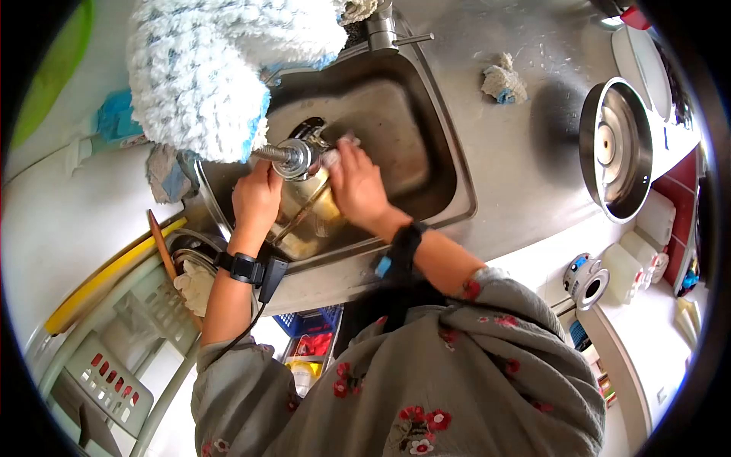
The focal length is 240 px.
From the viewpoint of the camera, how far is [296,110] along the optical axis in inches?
20.30

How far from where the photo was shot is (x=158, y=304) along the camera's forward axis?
1.230ft

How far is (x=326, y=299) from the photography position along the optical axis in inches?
19.34

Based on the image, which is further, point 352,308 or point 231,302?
point 352,308

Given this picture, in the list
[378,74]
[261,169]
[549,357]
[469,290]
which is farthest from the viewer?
[378,74]

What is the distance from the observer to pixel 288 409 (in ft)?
0.676

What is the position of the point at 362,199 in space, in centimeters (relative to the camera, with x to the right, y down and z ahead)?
(0.7, -4.4, 33.0)

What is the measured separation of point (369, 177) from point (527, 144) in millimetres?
288

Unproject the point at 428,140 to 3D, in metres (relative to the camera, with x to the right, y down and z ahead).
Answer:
(0.158, -0.199, 0.477)

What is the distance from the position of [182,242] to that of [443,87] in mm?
618

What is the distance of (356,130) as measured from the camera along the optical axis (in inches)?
21.16

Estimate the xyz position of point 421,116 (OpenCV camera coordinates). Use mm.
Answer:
(142, -251, 460)

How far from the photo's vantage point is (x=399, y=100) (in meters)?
0.459

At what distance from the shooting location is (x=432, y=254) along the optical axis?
0.290 meters

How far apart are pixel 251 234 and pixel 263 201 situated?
47 millimetres

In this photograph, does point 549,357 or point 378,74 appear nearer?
point 549,357

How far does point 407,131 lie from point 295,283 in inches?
16.70

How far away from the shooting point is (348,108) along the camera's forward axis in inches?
19.93

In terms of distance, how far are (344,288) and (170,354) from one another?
726 mm

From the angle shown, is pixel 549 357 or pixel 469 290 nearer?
pixel 549 357

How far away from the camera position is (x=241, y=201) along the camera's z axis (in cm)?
29.0

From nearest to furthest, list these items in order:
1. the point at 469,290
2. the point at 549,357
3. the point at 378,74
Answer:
the point at 549,357, the point at 469,290, the point at 378,74

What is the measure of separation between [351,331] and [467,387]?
11.34 inches
